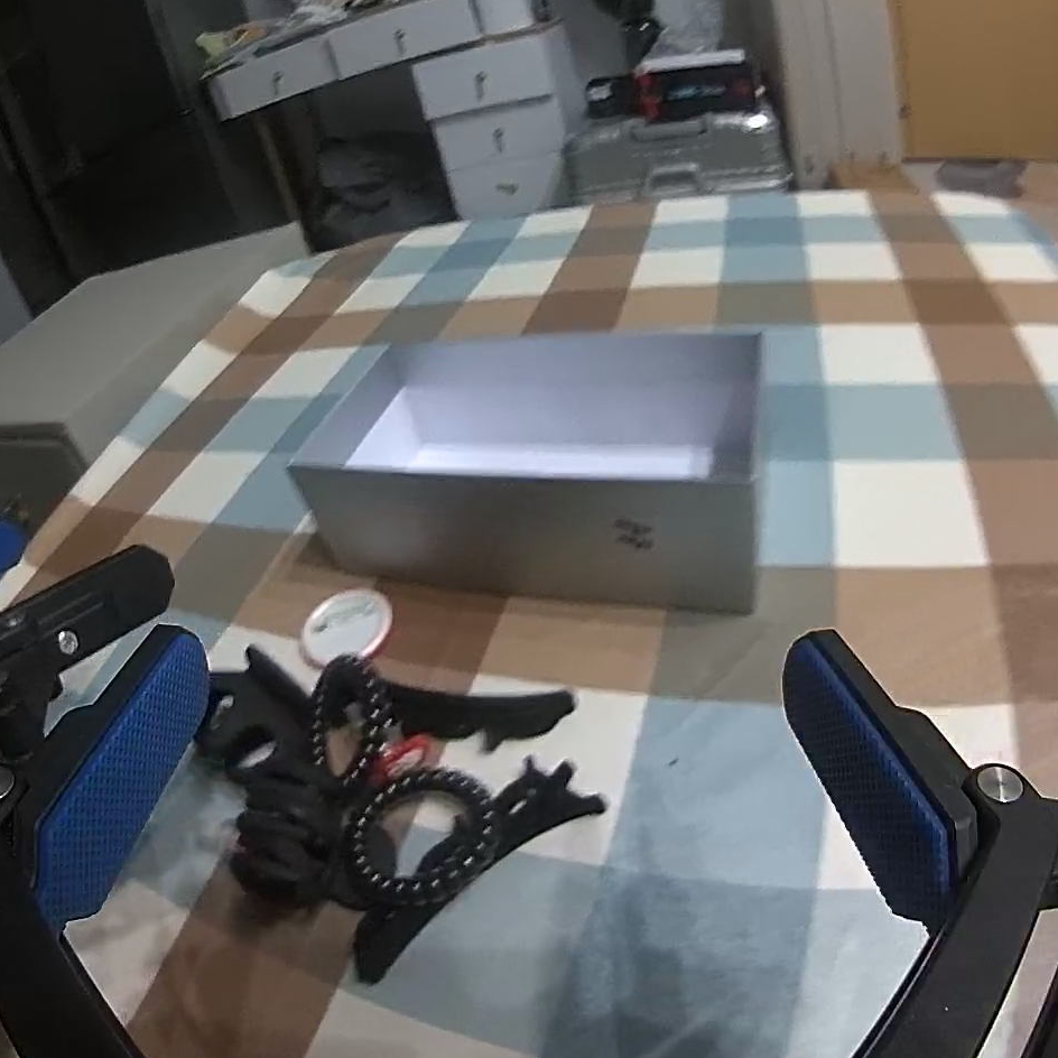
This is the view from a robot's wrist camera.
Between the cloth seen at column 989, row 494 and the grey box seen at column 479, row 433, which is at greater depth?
It's the grey box.
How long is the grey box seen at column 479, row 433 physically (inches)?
That's around 7.9 inches.
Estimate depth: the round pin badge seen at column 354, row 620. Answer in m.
Depth: 0.279 metres.
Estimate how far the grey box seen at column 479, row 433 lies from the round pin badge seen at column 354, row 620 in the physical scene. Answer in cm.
About 11.9 centimetres, straight-line.
